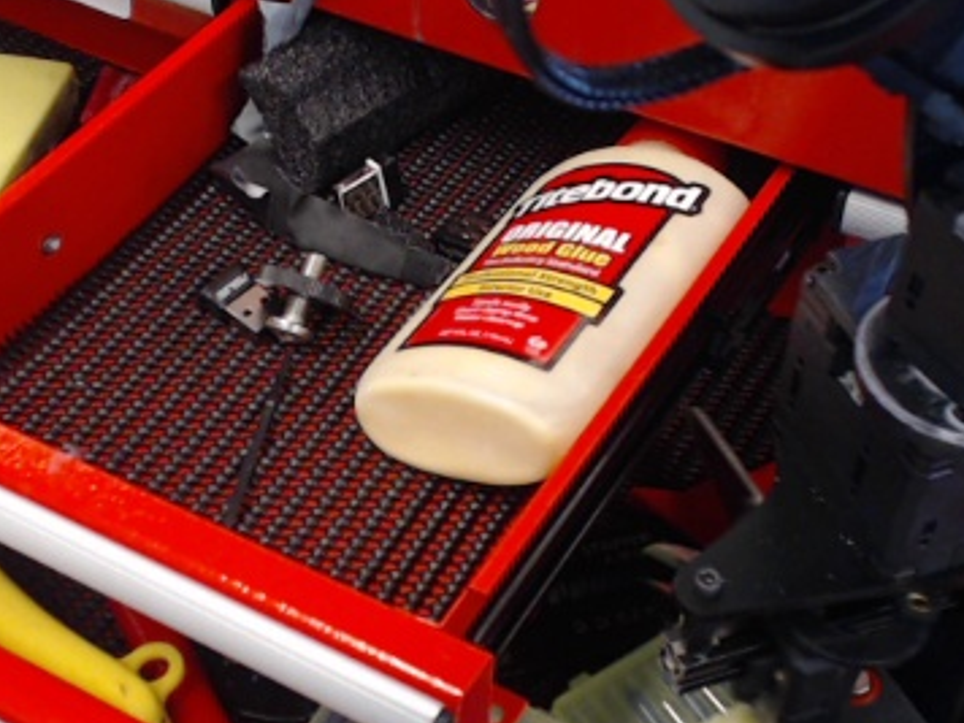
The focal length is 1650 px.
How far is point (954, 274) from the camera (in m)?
0.263
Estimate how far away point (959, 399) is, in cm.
27.3
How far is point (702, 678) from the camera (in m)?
0.318
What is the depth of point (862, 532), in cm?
30.5
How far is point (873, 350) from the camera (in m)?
0.283
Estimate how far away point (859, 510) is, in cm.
30.4
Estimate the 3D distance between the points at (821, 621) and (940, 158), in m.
0.097
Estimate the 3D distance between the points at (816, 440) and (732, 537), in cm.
2.5
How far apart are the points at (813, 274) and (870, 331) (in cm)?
2.2
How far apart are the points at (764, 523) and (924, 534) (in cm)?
3.1
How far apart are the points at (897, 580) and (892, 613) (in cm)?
2.4
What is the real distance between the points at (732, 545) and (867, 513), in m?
0.026
